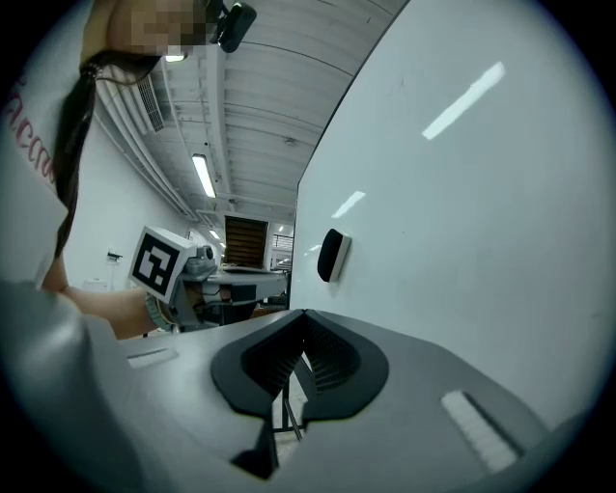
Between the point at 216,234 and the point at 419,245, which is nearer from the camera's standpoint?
the point at 419,245

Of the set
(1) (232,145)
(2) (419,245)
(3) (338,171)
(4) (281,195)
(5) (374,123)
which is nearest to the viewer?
(2) (419,245)

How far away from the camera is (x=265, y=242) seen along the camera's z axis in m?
4.00

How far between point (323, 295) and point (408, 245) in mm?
246

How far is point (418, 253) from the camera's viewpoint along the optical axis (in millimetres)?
139

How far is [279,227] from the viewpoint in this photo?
3.78 m

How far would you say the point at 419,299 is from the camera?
0.424 feet

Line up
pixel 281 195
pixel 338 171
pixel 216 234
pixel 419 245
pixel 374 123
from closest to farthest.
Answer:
pixel 419 245 < pixel 374 123 < pixel 338 171 < pixel 281 195 < pixel 216 234

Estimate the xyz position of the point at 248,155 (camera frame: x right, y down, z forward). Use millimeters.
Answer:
(-855, -1302, 1808)

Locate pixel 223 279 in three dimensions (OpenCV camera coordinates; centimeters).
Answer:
(-9.2, 3.6, 14.4)

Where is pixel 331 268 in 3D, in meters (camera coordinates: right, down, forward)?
(0.045, 0.042, 0.273)

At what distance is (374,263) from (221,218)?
396.1cm

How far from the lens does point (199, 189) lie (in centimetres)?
238.3

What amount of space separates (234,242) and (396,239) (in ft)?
13.78

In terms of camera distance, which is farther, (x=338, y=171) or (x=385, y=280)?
(x=338, y=171)

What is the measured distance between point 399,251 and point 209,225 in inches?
175.38

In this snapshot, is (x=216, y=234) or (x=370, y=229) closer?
(x=370, y=229)

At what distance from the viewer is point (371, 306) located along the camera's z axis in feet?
0.65

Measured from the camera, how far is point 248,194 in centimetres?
277.7

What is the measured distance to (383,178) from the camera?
19.5 centimetres

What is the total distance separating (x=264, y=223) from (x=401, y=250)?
4040 millimetres

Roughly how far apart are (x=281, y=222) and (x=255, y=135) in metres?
2.22

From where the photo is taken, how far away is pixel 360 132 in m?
0.25
